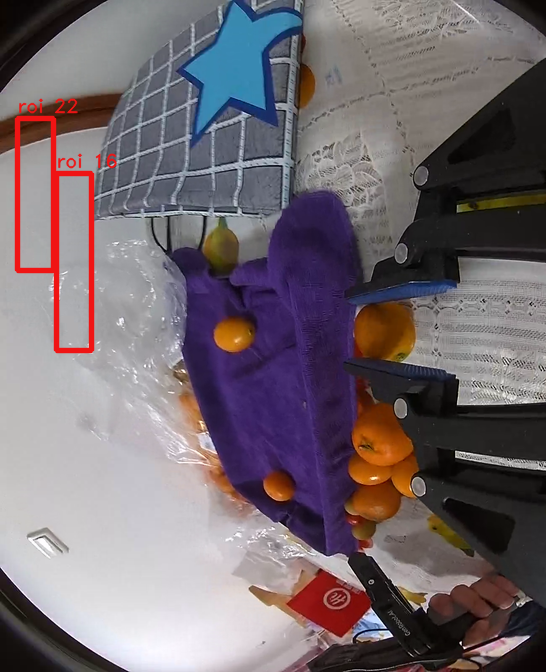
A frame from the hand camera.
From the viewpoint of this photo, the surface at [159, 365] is 13.7 inches away.
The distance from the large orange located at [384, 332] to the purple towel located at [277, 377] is 5.3 inches.
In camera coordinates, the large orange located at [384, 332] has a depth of 4.5 inches.
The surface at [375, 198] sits 4.8 inches from the camera.
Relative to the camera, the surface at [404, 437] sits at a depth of 5.3 inches.
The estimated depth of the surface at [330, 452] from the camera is 6.9 inches.
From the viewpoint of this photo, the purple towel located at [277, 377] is 9.2 inches away.
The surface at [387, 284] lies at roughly 3.5 inches from the camera.
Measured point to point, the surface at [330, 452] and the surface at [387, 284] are 5.4 inches apart.
